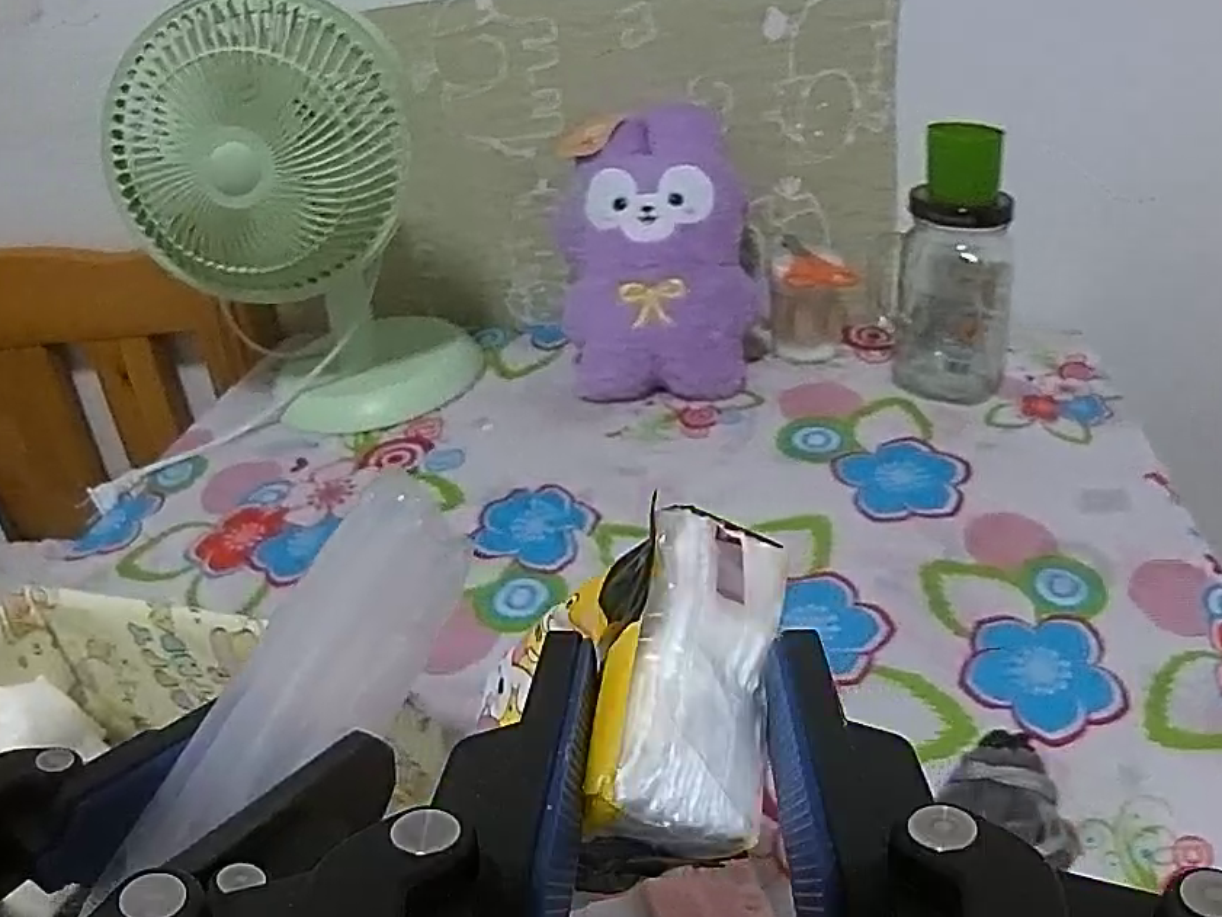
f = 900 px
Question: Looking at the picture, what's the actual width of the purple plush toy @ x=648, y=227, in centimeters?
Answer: 12.2 centimeters

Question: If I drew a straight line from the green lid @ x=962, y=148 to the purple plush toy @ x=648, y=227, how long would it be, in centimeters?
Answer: 22.1 centimeters

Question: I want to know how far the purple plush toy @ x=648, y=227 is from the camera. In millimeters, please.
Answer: 613 millimeters

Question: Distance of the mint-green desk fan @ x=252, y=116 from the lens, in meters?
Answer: 0.471 meters

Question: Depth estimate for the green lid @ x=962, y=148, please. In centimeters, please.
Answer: 53.4 centimeters

